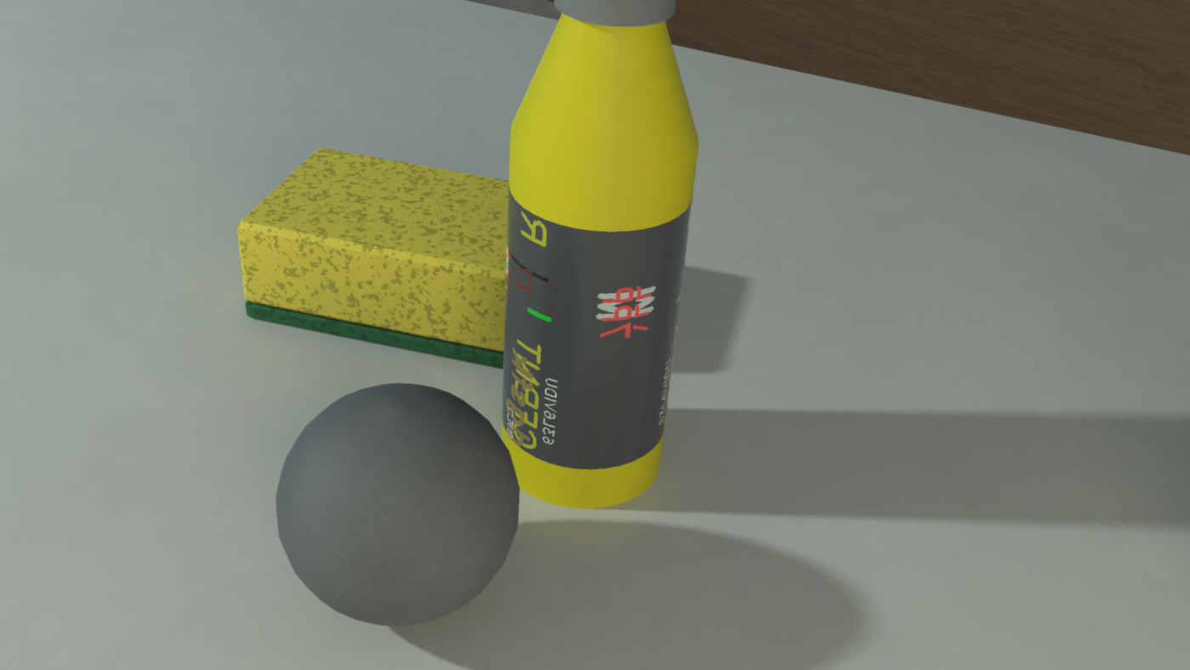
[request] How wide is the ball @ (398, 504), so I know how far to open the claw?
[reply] Around 5.8 centimeters
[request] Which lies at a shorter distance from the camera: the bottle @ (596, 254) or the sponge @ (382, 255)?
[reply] The bottle
